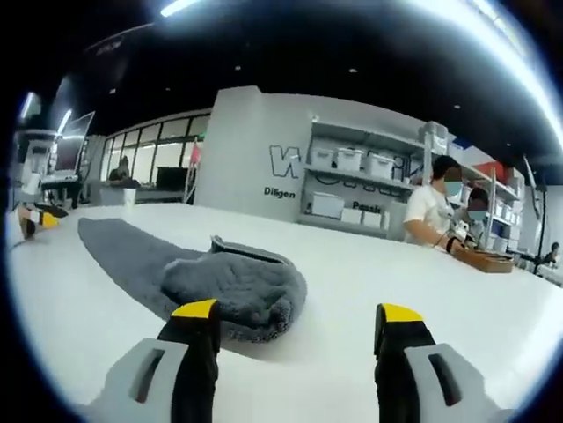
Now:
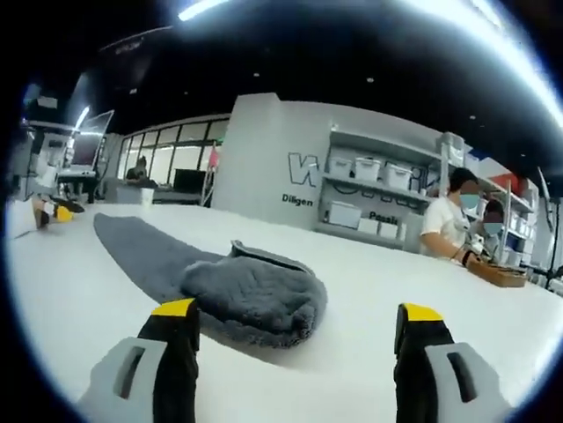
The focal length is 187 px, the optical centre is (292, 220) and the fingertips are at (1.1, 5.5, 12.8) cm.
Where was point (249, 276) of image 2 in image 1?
[227, 271]
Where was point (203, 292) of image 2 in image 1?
[182, 290]
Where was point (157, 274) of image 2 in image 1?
[139, 275]
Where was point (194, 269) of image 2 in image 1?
[174, 268]
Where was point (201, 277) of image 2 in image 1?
[181, 275]
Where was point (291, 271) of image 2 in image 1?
[269, 264]
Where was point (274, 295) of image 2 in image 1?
[252, 290]
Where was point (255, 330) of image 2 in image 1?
[234, 325]
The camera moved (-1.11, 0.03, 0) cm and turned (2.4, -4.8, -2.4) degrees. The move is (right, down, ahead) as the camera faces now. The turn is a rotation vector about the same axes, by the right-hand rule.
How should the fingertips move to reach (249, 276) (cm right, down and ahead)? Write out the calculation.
In image 1: (227, 271)
Lens distortion: small
Without the rotation = (227, 271) rotated by (-2.4, 4.8, 2.4) degrees = (241, 276)
Disparity in x = 241 − 249 = -8 px, too small to triangulate
Depth ≈ 19.3 cm
Right of the camera ≈ -4.6 cm
Down from the camera ≈ 6.1 cm
From the fingertips = (right, down, depth) − fingertips = (-4.6, 6.1, 19.3) − (1.1, 5.5, 12.8) = (-5.7, 0.6, 6.5) cm
Between the fingers? no
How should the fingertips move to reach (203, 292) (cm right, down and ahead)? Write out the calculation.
In image 1: (182, 290)
Lens distortion: too large to triangulate
Depth ≈ 16.6 cm
Right of the camera ≈ -9.1 cm
Down from the camera ≈ 7.4 cm
From the fingertips = (right, down, depth) − fingertips = (-9.1, 7.4, 16.6) − (1.1, 5.5, 12.8) = (-10.2, 1.9, 3.8) cm
Between the fingers? no
